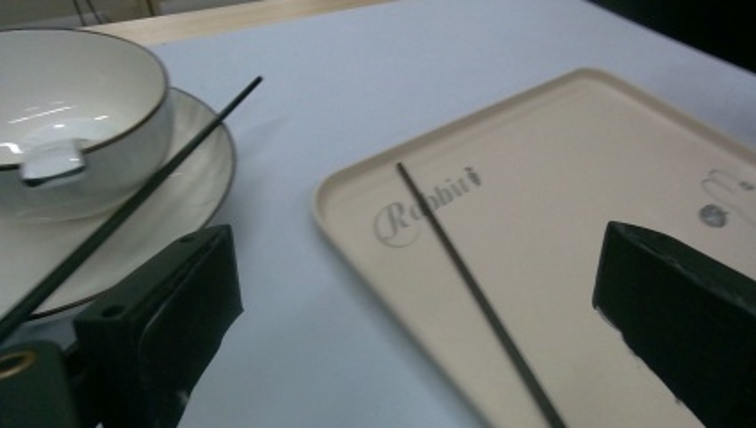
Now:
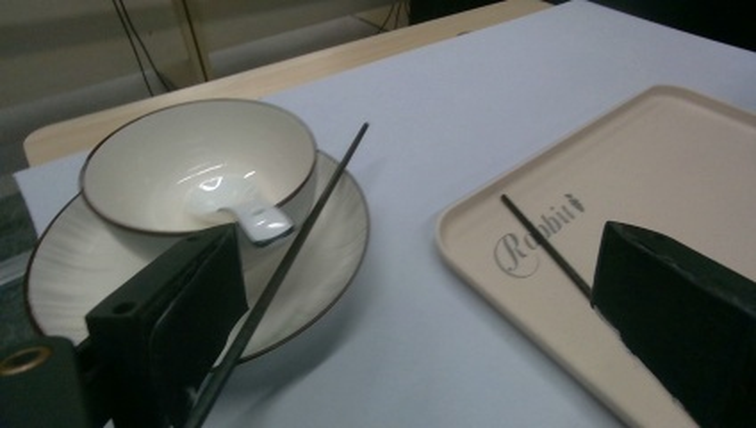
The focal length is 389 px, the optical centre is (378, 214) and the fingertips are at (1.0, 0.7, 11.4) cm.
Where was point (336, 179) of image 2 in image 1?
[209, 130]
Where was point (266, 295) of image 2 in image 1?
[87, 246]
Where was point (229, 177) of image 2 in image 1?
[77, 120]
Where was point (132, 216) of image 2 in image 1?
out of view
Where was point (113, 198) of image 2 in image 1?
out of view
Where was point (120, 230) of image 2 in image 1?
out of view
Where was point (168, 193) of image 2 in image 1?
out of view
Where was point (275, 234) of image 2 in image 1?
[58, 172]
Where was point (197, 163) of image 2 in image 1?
[34, 103]
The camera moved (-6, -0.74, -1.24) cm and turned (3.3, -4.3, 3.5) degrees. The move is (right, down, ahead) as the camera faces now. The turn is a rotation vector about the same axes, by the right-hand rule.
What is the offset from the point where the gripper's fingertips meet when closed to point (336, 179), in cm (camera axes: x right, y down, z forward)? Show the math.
Match in image 1: (209, 130)
Lens distortion: small
With the camera's turn undone = (209, 130) rotated by (-3.3, 4.3, -3.5) degrees = (240, 164)
Parallax in x = 240 - 336 = -96 px
Pixels from centre = 240 - 378 = -138 px
Depth = (focal length * move right - pixels from centre * move ahead) / parallax = (389 * (-6) - (-138) * (-1.24)) / (-96) = (-2334 - 171.12) / (-96) = -2505.12 / (-96) = 26.1 cm
Right of the camera = (x - centre x) * depth / focal length = (336 - 378) * 26.1 / 389 = -2.8 cm
Down from the camera = (y - centre y) * depth / focal length = (179 - 214) * 26.1 / 389 = -2.3 cm
Offset = (right, down, depth) - fingertips = (-2.8, -2.3, 26.1) - (1.0, 0.7, 11.4) = (-3.8, -3.0, 14.7) cm
Between the fingers? no
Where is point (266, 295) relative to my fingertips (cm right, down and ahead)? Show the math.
Match in image 1: (87, 246)
Lens distortion: small
With the camera's turn undone = (87, 246) rotated by (-3.3, 4.3, -3.5) degrees = (131, 283)
Parallax in x = 131 - 266 = -135 px
Pixels from centre = 131 - 378 = -247 px
Depth = (focal length * move right - pixels from centre * move ahead) / parallax = (389 * (-6) - (-247) * (-1.24)) / (-135) = (-2334 - 306.28) / (-135) = -2640.28 / (-135) = 19.6 cm
Right of the camera = (x - centre x) * depth / focal length = (266 - 378) * 19.6 / 389 = -5.6 cm
Down from the camera = (y - centre y) * depth / focal length = (295 - 214) * 19.6 / 389 = 4.1 cm
Offset = (right, down, depth) - fingertips = (-5.6, 4.1, 19.6) - (1.0, 0.7, 11.4) = (-6.6, 3.4, 8.2) cm
Between the fingers? no
